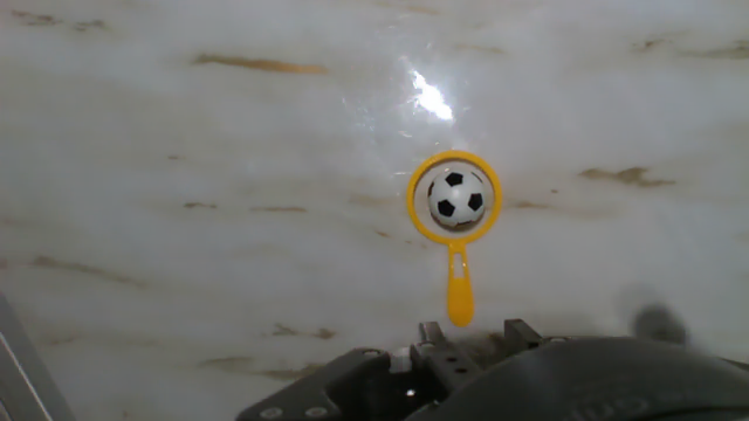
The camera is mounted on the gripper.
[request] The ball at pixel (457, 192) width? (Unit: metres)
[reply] 0.031
